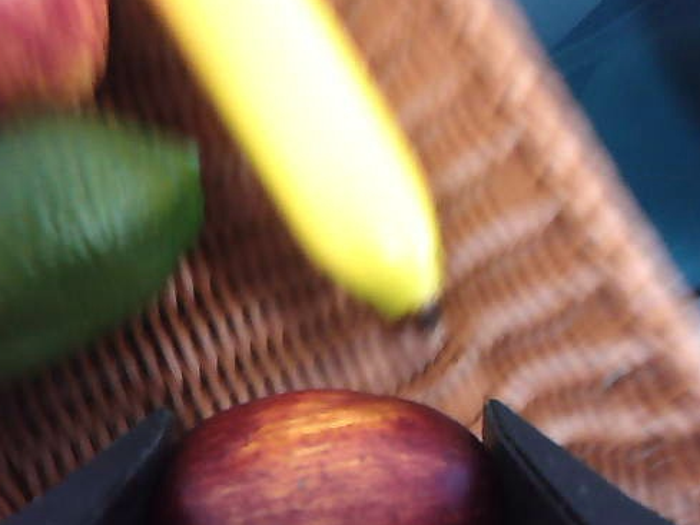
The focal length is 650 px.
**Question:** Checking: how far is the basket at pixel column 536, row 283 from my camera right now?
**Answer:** I'd estimate 0.17 metres.

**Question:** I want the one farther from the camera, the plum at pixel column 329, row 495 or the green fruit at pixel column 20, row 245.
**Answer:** My answer is the green fruit.

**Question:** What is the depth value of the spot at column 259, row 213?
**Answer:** That's 0.20 metres.

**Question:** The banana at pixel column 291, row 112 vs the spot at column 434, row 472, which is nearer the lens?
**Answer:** Pretty sure it's the spot at column 434, row 472.

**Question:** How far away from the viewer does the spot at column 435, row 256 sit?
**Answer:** Close to 0.17 metres.

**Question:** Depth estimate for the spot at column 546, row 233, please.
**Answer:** 0.17 metres, roughly.

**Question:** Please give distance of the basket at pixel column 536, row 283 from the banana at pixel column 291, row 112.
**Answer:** About 0.08 metres, straight-line.

